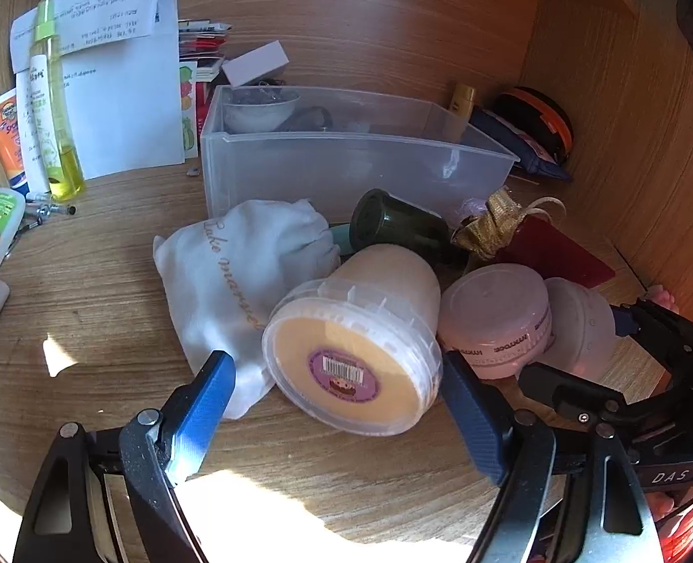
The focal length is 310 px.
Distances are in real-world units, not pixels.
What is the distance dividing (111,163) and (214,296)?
26.1cm

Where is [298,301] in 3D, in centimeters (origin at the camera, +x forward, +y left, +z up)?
(9.5, 1.5, -0.6)

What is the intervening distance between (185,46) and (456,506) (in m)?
0.391

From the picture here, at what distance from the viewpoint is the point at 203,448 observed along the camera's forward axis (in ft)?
0.239

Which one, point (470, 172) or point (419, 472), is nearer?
point (419, 472)

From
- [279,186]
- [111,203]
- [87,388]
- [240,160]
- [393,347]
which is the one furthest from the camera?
[111,203]

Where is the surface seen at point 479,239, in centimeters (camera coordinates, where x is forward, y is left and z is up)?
(16.1, -7.5, 2.3)

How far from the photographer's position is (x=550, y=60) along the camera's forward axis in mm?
336

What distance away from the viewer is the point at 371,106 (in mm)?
313

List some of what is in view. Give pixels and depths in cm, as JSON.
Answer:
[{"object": "cream tub", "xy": [355, 345], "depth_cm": 8.9}, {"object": "white pouch", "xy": [235, 280], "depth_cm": 13.0}]

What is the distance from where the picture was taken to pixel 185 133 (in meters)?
0.263

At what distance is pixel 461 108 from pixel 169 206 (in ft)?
1.427

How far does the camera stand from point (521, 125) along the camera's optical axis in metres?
0.381

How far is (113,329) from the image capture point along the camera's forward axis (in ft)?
0.445

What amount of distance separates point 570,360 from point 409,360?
0.091 m

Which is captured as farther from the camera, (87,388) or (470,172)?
(470,172)

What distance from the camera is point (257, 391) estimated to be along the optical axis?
0.120 metres

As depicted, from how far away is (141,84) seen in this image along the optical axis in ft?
0.643
